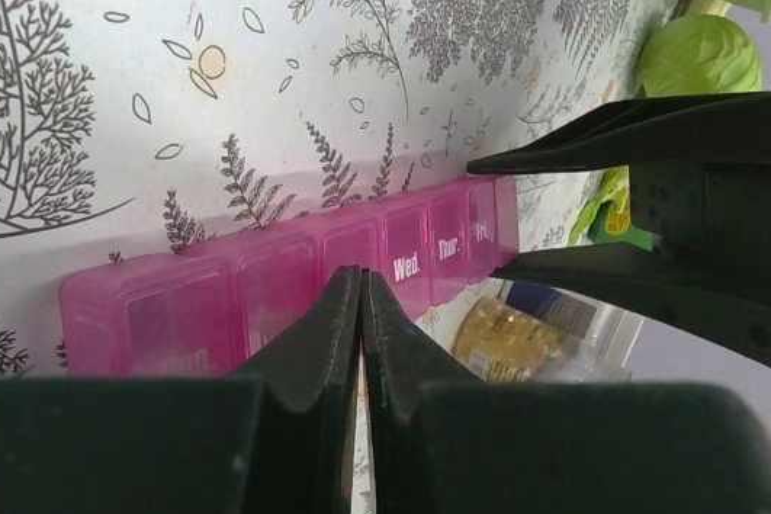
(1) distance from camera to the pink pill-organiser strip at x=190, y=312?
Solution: 11.3 centimeters
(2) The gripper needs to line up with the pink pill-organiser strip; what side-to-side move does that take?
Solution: left by 3.3 centimeters
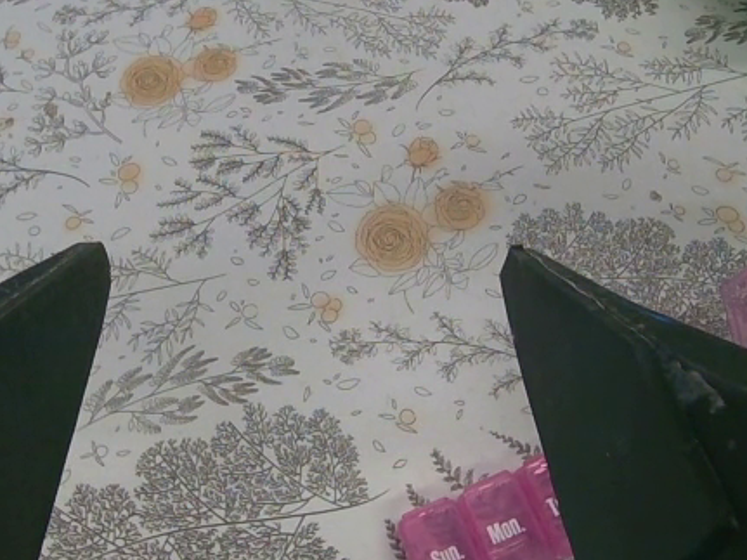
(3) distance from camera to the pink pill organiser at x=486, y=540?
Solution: 27.6 centimeters
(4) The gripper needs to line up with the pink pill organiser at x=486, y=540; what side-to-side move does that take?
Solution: right by 7.3 centimeters
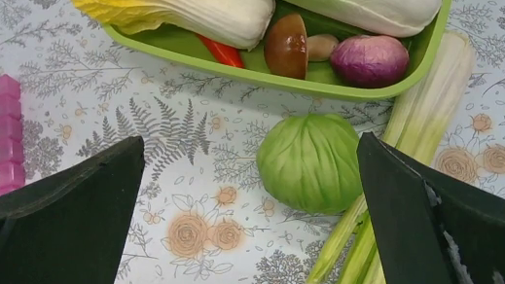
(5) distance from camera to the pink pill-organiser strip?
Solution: 42.4 centimeters
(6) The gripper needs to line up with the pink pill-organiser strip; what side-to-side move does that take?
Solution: left by 28.2 centimeters
